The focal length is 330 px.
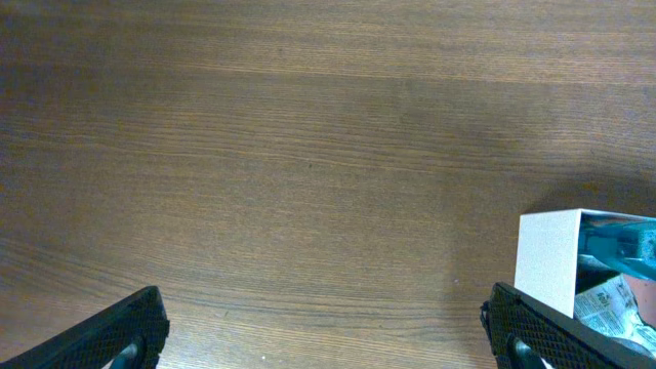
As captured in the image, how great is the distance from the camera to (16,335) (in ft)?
1.224

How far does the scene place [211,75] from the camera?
1.300 ft

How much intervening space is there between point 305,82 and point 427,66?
0.138 meters

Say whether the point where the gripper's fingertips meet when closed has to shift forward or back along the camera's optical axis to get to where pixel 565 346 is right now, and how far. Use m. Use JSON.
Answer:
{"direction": "back", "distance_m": 0.030}

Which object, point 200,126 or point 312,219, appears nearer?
point 312,219

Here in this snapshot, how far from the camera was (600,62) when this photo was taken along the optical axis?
35.2 cm

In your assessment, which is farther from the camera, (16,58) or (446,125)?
(16,58)

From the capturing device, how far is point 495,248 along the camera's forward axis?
334 millimetres

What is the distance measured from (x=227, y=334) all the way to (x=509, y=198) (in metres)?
0.327

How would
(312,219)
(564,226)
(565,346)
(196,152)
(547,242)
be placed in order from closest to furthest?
(565,346) → (564,226) → (547,242) → (312,219) → (196,152)

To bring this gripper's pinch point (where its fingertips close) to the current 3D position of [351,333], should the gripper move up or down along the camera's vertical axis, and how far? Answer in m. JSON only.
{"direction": "down", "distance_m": 0.117}

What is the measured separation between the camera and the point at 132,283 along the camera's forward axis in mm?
368

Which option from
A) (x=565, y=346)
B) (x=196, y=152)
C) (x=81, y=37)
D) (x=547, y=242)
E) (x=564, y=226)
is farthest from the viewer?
(x=81, y=37)

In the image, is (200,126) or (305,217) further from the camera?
(200,126)

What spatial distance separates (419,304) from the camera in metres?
0.334

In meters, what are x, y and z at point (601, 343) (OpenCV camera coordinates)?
(0.050, 0.029, 0.061)

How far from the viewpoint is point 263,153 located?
375 millimetres

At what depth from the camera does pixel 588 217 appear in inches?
9.97

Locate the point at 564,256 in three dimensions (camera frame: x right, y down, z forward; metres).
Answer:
(0.180, 0.055, 0.252)

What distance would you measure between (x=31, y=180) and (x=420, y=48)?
490mm

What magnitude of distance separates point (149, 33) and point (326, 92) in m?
0.242

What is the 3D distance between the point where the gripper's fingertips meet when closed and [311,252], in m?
0.261

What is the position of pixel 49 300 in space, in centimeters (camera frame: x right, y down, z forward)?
(-31.8, 13.2, 37.5)

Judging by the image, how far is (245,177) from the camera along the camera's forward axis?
37.3 cm

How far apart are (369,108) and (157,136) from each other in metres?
0.250

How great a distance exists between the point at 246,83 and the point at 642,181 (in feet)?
1.413

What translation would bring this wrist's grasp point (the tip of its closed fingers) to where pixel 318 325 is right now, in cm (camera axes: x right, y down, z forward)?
(-1.0, 11.0, 24.6)
